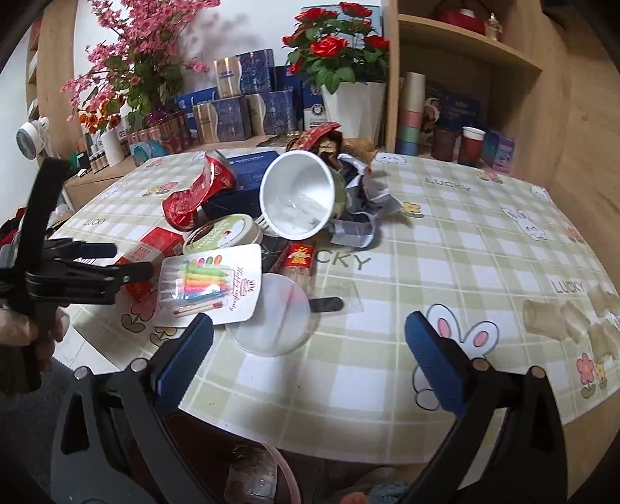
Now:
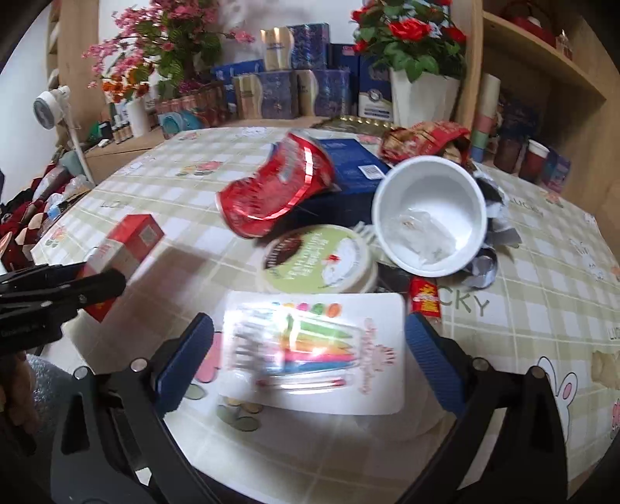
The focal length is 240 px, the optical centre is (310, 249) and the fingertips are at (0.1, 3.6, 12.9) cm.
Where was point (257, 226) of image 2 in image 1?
[184, 218]
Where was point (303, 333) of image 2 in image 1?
[198, 275]
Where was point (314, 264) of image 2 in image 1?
[215, 237]
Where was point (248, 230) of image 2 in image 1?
[180, 223]
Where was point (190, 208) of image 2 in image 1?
[151, 218]
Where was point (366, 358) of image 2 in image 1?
[236, 288]
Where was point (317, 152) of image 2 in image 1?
[217, 164]
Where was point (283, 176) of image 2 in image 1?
[203, 184]
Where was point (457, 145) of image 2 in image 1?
[333, 138]
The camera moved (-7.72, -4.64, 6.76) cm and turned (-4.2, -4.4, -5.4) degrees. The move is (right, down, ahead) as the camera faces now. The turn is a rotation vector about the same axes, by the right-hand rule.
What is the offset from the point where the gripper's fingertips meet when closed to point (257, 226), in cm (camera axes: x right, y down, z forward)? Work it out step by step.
In image 1: (184, 218)
Lens distortion: too large to triangulate
Estimated depth ≈ 17.9 cm
Right of the camera = (x - centre x) × depth / focal length = (257 - 310) × 17.9 / 240 = -4.0 cm
Down from the camera = (y - centre y) × depth / focal length = (226 - 249) × 17.9 / 240 = -1.7 cm
Offset = (right, down, depth) - fingertips = (-4.0, -1.7, 17.9) - (0.1, 3.6, 12.9) = (-4.1, -5.3, 5.0) cm
Would closing now pinch that exact spot? no
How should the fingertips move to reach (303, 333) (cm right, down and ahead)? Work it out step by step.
In image 1: (198, 275)
Lens distortion: small
Corrected for the turn = (198, 275) rotated by (4.2, 4.4, 5.4) degrees = (219, 247)
Parallax in y = 247 - 333 = -86 px
Pixels from centre = 247 - 249 = -2 px
Depth = (focal length × move down - pixels from centre × move ahead) / parallax = (240 × (-4.64) - (-2) × 6.76) / (-86) = (-1113.6 - (-13.52)) / (-86) = -1100.08 / (-86) = 12.8 cm
Right of the camera ≈ -0.4 cm
Down from the camera ≈ 4.7 cm
Offset = (right, down, depth) - fingertips = (-0.4, 4.7, 12.8) - (0.1, 3.6, 12.9) = (-0.5, 1.1, -0.1) cm
Would closing now pinch that exact spot? maybe
